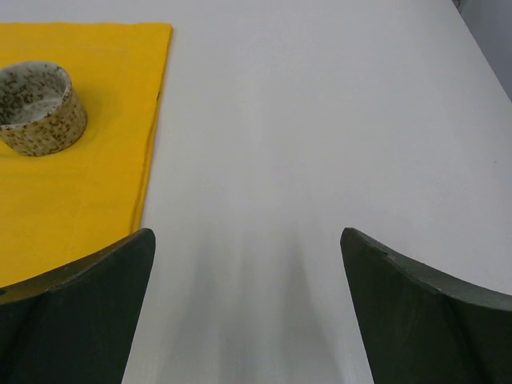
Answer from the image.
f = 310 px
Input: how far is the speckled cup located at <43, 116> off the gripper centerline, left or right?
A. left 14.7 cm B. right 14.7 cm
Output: A. left 14.7 cm
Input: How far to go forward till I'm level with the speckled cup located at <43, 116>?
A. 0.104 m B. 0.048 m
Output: A. 0.104 m
